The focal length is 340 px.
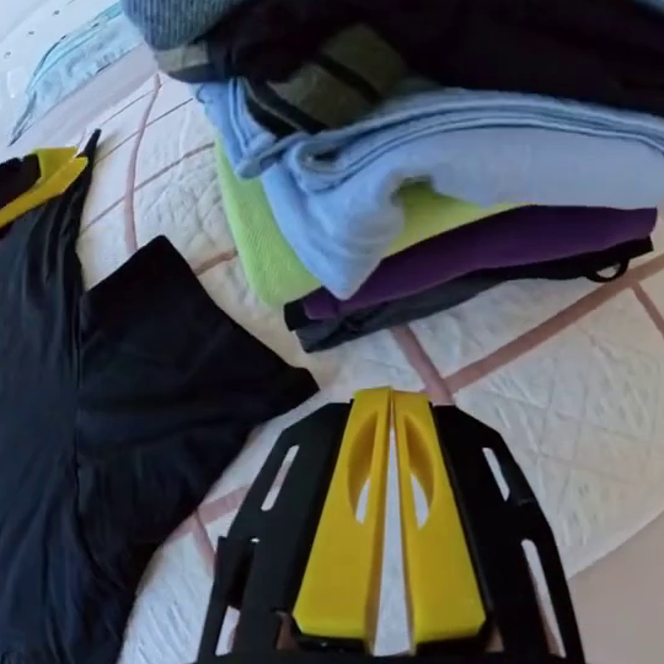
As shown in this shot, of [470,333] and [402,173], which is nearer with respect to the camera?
[402,173]

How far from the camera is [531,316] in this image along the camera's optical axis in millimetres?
245

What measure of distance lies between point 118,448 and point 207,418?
0.093 m

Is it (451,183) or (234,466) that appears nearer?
(451,183)

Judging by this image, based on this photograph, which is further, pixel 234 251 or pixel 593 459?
pixel 234 251

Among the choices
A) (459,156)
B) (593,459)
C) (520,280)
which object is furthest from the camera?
(520,280)

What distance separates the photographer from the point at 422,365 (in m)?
0.246

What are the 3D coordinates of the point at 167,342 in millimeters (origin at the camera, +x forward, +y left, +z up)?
(295, 145, -2)

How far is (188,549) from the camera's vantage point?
23.1 centimetres

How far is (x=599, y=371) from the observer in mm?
215

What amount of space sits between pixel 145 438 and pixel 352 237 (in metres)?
0.236

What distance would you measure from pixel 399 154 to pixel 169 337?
0.247 m

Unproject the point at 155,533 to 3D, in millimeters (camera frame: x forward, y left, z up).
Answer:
(237, 156, -152)

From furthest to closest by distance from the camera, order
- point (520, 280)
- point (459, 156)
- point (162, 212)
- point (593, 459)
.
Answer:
point (162, 212), point (520, 280), point (593, 459), point (459, 156)

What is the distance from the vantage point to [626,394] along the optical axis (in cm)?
20.3

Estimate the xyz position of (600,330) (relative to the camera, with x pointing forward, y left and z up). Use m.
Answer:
(0.229, -0.215, 0.016)

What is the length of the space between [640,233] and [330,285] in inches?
9.18

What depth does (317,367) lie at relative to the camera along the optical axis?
0.862 feet

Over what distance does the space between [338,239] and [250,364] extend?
0.157m

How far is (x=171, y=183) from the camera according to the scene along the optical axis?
40.8 centimetres

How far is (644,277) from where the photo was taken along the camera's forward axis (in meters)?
0.240

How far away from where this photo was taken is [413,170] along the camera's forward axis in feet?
0.416

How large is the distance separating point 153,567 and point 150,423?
12.2 cm
